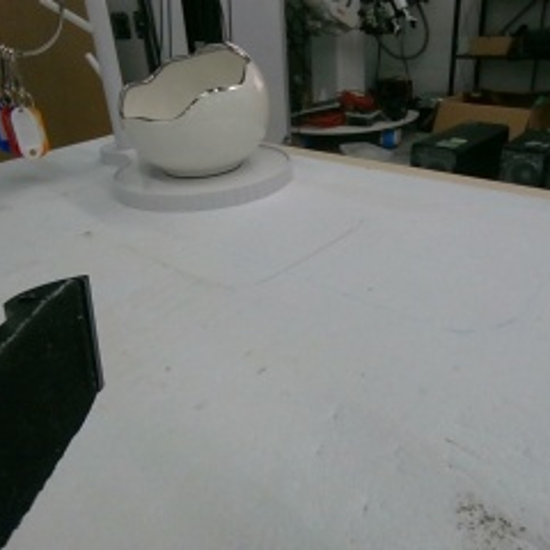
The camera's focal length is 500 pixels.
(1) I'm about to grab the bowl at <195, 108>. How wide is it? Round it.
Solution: 13 centimeters.
